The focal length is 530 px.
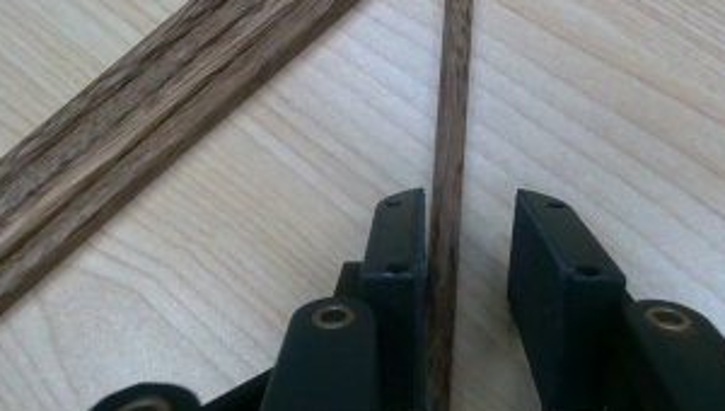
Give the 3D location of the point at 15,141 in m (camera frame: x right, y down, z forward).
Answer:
(-0.080, -0.015, 0.130)

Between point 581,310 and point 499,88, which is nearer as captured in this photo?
point 581,310

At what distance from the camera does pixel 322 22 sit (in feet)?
0.42

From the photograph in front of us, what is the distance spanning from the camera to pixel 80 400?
11.0 cm

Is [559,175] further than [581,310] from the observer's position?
Yes

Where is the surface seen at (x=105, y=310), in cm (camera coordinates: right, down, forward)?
(-5.3, 2.2, 11.5)

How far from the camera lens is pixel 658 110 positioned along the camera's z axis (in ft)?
0.39

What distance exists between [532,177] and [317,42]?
6.2 centimetres

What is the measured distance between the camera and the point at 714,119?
0.378 ft

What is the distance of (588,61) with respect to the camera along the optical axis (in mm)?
123

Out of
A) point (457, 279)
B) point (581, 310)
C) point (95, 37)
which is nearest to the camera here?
point (581, 310)

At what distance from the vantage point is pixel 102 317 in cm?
11.5

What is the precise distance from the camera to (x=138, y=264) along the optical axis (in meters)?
0.12

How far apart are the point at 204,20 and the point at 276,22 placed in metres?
0.02

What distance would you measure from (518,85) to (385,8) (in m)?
0.04

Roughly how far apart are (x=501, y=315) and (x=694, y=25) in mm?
88

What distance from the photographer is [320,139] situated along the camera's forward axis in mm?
123

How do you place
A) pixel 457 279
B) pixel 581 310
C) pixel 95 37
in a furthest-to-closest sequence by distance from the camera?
pixel 95 37, pixel 457 279, pixel 581 310

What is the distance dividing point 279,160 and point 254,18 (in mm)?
35

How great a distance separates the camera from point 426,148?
0.393 feet

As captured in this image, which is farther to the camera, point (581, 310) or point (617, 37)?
point (617, 37)

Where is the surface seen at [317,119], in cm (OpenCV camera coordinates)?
(-1.0, -2.0, 12.4)

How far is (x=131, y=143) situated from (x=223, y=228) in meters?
0.03
